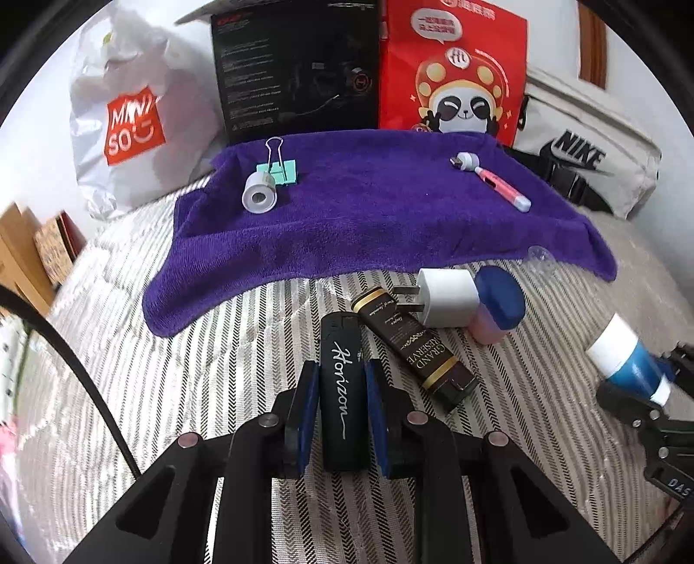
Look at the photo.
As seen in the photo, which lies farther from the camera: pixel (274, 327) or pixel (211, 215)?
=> pixel (211, 215)
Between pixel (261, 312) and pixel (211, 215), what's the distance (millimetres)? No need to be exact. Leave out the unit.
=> 91
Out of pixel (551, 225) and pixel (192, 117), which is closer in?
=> pixel (551, 225)
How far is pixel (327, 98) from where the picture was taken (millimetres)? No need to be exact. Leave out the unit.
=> 269
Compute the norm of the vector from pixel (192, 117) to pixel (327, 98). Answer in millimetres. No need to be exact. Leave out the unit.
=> 172
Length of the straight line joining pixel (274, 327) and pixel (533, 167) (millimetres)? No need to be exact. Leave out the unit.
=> 437
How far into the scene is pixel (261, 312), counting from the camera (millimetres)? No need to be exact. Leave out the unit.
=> 153
